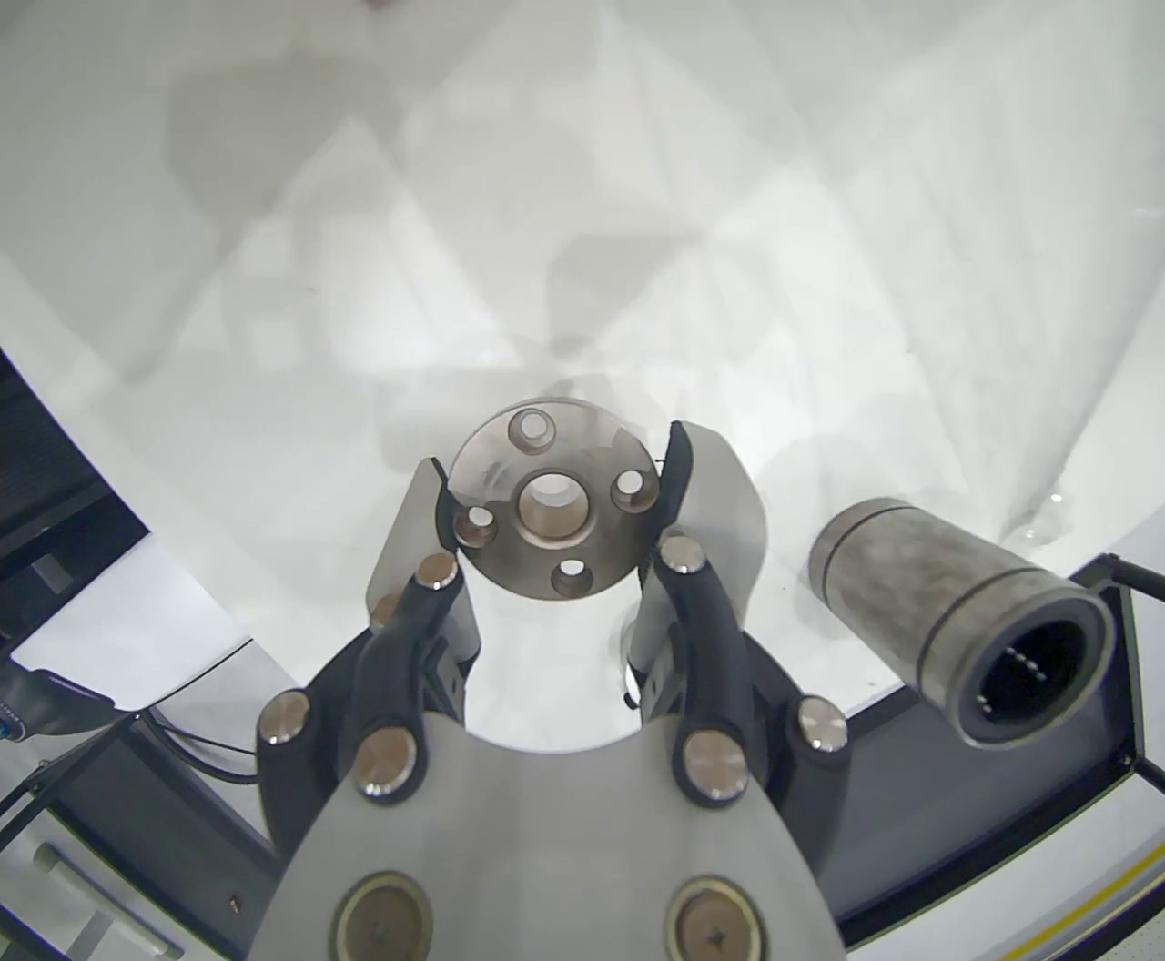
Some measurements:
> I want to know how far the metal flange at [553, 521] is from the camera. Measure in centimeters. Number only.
11.1
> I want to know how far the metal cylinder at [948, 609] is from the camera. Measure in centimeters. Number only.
11.2
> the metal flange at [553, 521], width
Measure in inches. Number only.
2.0
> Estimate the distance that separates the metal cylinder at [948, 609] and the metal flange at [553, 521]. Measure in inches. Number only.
4.4
